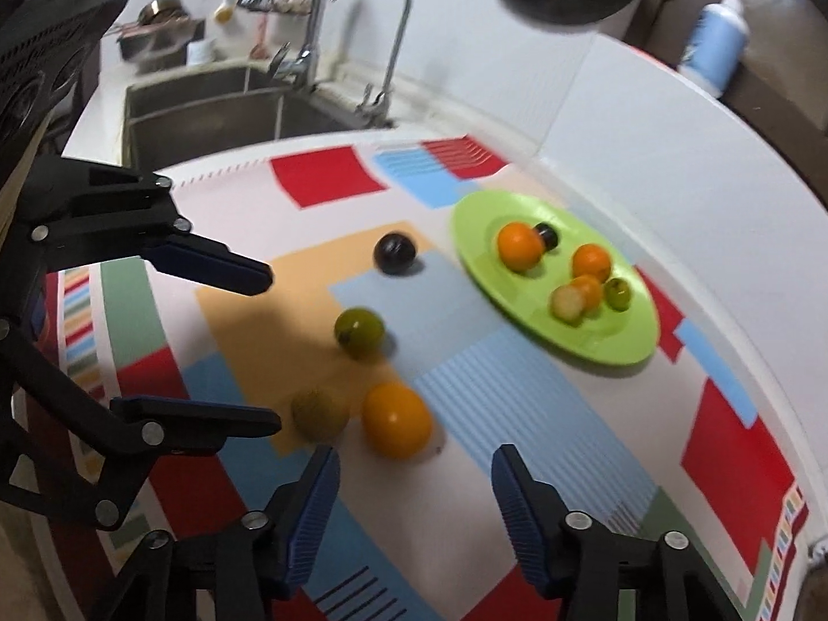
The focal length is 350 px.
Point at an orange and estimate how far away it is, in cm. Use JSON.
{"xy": [396, 416], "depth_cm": 15.3}
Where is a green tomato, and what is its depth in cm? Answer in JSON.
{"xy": [357, 328], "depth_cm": 18.0}
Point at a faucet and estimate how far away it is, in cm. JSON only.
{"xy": [376, 113], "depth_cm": 43.2}
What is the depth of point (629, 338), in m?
0.258
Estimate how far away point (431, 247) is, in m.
0.274
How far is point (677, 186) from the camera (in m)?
0.274
